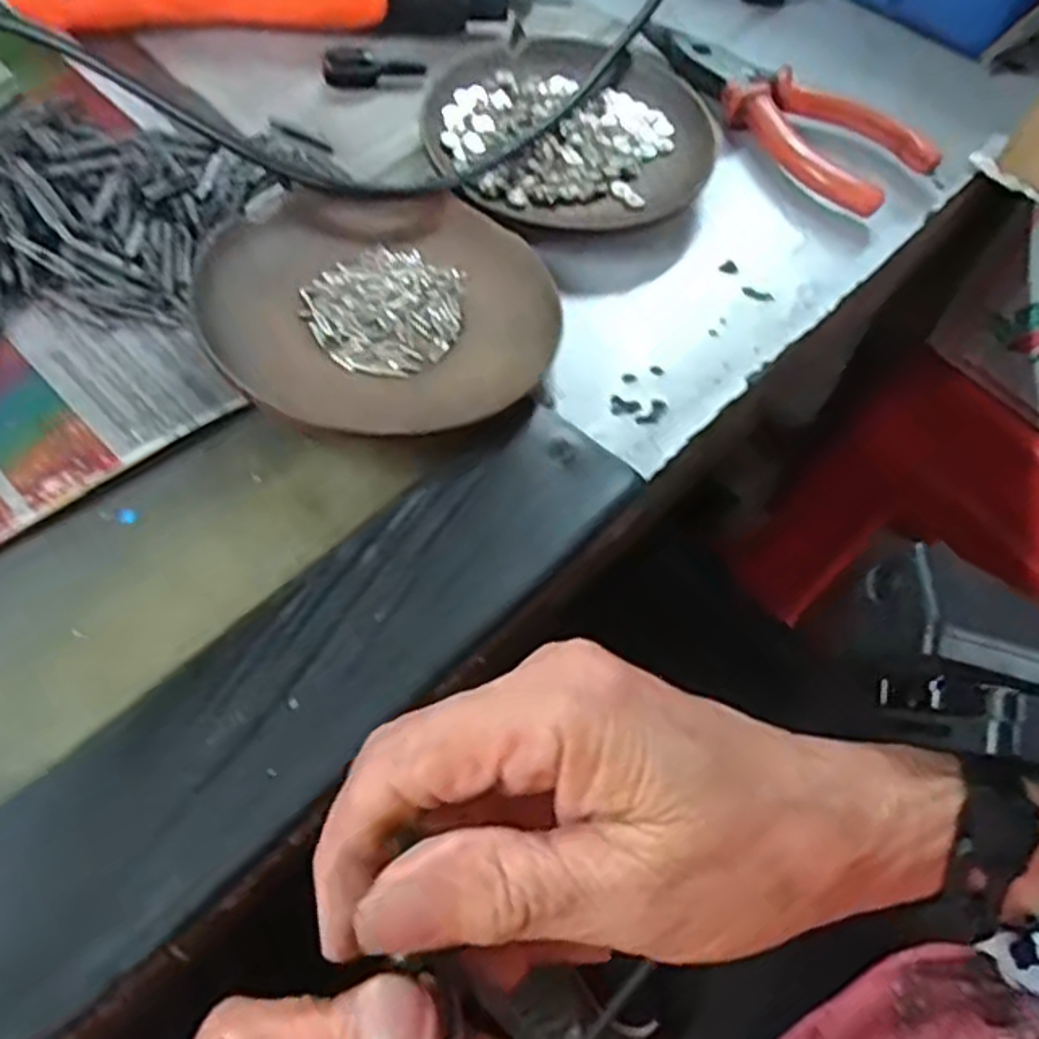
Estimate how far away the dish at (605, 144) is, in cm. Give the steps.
Endpoints: (420, 134), (716, 134)
Actual size ≈ 11.9 cm
Apparent size = 716 - 420 = 296 px
Focal length ≈ 900 px
Distance from the camera = focal length × actual size / apparent size = 900 × 11.9 / 296 = 36.2 cm
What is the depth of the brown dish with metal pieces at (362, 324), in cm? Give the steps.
Endpoints: (190, 308), (562, 319)
Actual size ≈ 12.3 cm
Apparent size = √((562 - 190)² + (319 - 308)²) = 372 px
Distance from the camera = focal length × actual size / apparent size = 900 × 12.3 / 372 = 29.8 cm
